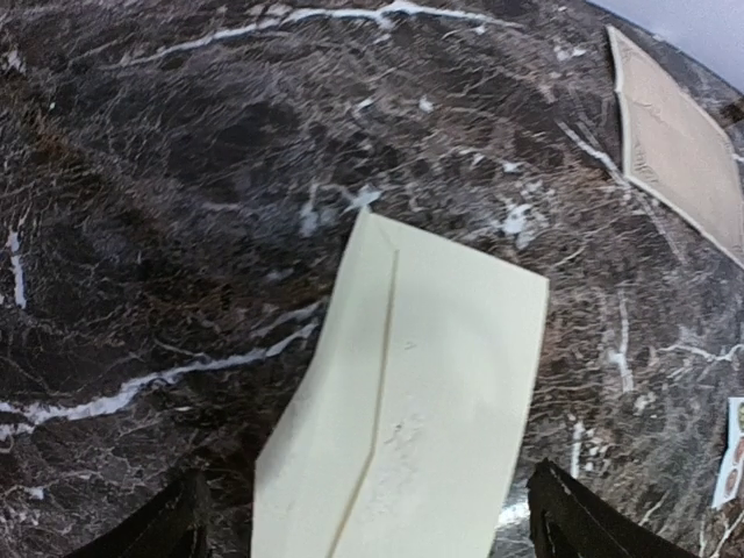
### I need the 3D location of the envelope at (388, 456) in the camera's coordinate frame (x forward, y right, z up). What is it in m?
(0.174, 0.012, -0.082)

